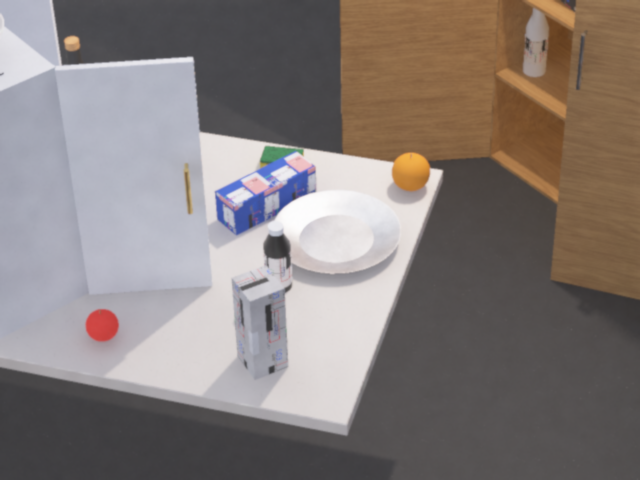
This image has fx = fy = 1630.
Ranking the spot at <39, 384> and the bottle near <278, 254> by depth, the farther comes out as the spot at <39, 384>.
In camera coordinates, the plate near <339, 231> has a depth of 333 centimeters.
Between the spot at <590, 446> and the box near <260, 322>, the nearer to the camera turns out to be the box near <260, 322>.
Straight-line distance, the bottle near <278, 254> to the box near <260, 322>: 23 centimeters.
